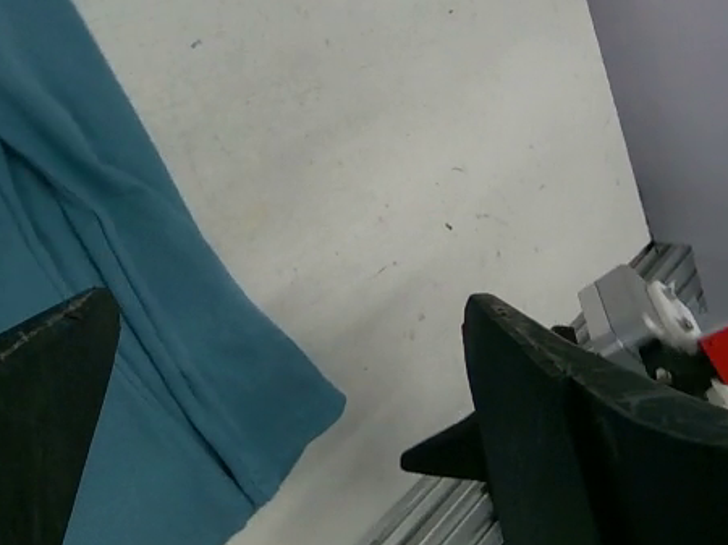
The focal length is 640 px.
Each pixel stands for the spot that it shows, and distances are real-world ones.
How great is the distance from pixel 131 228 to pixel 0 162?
70mm

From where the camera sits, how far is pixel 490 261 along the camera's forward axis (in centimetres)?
52.8

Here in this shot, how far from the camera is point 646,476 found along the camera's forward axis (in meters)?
0.071

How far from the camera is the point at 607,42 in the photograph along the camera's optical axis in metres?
0.654

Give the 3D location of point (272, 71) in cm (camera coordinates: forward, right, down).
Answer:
(38.5, -5.7, -12.5)

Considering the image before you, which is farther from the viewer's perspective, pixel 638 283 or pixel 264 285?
pixel 264 285

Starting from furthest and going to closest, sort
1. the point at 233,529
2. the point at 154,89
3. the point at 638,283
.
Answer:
the point at 233,529 > the point at 154,89 > the point at 638,283

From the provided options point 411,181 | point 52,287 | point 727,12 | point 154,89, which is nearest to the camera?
point 52,287

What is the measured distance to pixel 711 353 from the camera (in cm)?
23.9

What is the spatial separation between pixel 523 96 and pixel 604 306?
0.333 metres

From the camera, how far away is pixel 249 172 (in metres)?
0.378

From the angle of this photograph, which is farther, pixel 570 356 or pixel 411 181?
pixel 411 181

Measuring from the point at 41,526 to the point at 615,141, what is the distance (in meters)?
0.647

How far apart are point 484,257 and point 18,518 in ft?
1.483

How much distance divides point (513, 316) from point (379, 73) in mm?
351

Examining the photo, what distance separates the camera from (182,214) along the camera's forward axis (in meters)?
0.340

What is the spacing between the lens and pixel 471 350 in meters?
0.146

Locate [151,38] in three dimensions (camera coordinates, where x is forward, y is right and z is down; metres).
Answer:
(0.333, -0.117, -0.129)

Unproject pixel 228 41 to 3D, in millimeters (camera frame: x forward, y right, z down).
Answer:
(364, -80, -138)

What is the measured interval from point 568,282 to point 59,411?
21.39 inches

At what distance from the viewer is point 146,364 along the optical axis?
336 millimetres

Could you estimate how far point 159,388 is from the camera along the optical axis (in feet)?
1.123

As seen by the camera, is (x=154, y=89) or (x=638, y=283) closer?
(x=638, y=283)
